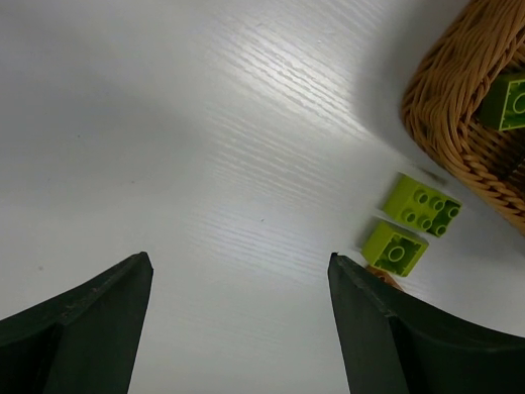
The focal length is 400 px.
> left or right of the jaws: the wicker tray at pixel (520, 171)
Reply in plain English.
Right!
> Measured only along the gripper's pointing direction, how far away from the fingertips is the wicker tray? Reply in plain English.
Roughly 0.131m ahead of the tips.
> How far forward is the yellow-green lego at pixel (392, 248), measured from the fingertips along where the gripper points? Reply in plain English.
Roughly 0.088m.
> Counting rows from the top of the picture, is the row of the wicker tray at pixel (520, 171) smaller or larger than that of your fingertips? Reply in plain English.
The row number is smaller for the wicker tray at pixel (520, 171).
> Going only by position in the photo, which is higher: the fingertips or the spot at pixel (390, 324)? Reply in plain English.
In the photo, the fingertips appear higher than the spot at pixel (390, 324).
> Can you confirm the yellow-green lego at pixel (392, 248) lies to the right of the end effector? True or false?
True.
